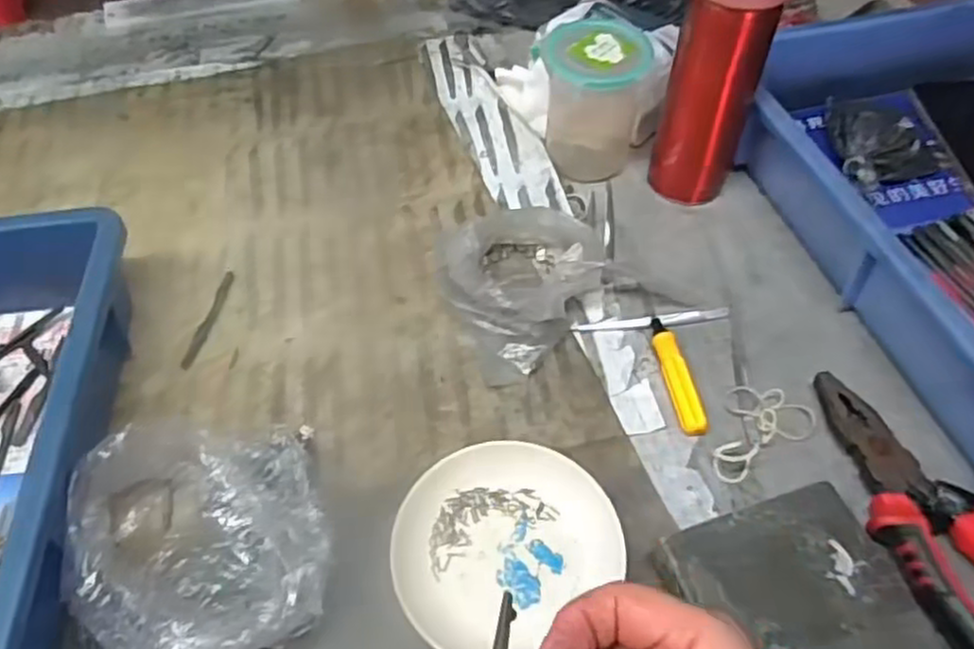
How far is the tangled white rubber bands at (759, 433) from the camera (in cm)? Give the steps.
Edge pixels: (718, 478), (813, 411)
Physical size ≈ 7.0 cm
Size in pixels = √((813 - 718)² + (478 - 411)²) = 116 px
Focal length ≈ 740 px
Depth = focal length × physical size / size in pixels = 740 × 7.0 / 116 = 44.7 cm
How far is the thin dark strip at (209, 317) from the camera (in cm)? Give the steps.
Edge pixels: (233, 272), (183, 370)
Physical size ≈ 7.6 cm
Size in pixels = √((233 - 183)² + (370 - 272)²) = 110 px
Depth = focal length × physical size / size in pixels = 740 × 7.6 / 110 = 51.1 cm
